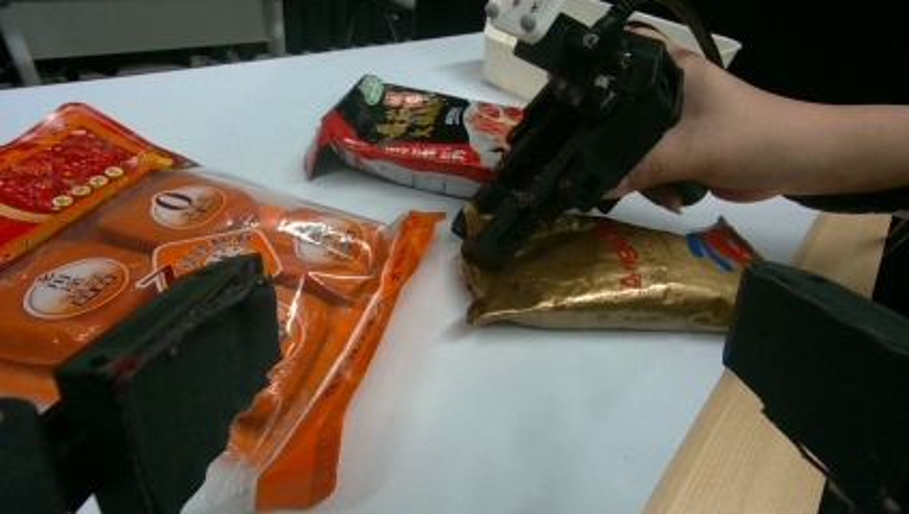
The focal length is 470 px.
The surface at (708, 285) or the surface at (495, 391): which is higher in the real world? the surface at (708, 285)
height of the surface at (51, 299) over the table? 2 cm
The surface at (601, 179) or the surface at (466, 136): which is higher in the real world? the surface at (601, 179)
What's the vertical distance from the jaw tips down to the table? 10 cm
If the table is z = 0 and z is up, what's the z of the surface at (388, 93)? 2 cm
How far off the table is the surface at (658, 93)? 11 cm
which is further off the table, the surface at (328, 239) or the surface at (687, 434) the surface at (328, 239)
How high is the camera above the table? 17 cm
